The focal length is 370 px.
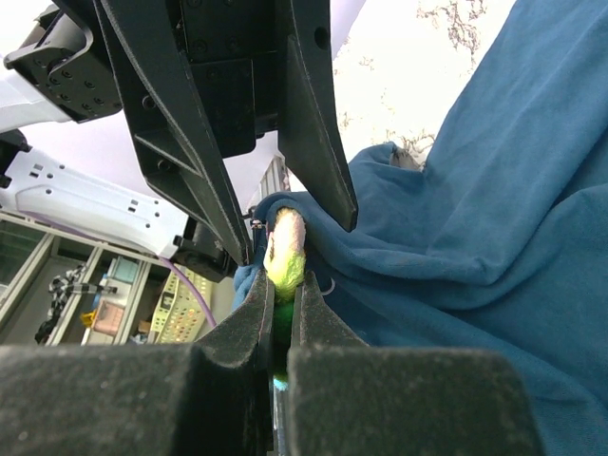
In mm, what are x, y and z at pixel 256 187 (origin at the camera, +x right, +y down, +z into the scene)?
(-110, -95, 824)

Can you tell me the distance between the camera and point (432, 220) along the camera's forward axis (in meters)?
0.271

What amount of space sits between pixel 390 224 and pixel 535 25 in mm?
168

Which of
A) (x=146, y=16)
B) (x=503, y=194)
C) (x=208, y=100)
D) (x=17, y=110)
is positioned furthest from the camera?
(x=17, y=110)

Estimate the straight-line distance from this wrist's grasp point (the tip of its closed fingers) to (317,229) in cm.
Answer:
2.7

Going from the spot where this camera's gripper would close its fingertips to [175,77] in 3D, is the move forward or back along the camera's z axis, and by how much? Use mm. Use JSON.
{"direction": "back", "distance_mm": 19}

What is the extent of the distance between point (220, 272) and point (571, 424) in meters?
0.419

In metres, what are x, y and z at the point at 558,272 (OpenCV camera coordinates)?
(0.125, 0.021, 0.183)

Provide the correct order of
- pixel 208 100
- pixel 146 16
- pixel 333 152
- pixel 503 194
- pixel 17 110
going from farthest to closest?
pixel 17 110 → pixel 503 194 → pixel 208 100 → pixel 333 152 → pixel 146 16

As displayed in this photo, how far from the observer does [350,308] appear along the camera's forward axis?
0.192 meters

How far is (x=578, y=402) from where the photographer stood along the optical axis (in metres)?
0.156

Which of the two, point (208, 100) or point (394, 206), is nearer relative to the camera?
point (208, 100)

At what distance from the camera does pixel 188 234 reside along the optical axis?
1.563 feet

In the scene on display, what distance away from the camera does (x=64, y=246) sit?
101.00 inches

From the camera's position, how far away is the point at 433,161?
29.8 cm

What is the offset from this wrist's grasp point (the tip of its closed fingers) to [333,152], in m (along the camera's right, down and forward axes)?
(0.017, -0.052, 0.004)

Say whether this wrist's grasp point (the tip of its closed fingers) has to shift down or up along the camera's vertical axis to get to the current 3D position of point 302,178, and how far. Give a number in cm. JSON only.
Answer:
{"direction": "up", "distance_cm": 4.5}

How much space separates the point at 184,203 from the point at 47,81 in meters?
0.166

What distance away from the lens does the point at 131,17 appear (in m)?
0.121

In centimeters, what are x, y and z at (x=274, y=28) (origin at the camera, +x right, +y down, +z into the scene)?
(-1.5, -9.2, 16.8)

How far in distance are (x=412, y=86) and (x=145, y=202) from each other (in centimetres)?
33.8

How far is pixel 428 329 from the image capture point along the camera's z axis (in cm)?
19.5

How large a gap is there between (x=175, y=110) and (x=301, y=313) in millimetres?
84

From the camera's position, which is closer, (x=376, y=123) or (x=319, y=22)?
(x=319, y=22)

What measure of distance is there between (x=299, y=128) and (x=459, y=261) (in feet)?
0.362

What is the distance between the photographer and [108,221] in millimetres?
439

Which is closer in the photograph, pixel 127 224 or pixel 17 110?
pixel 17 110
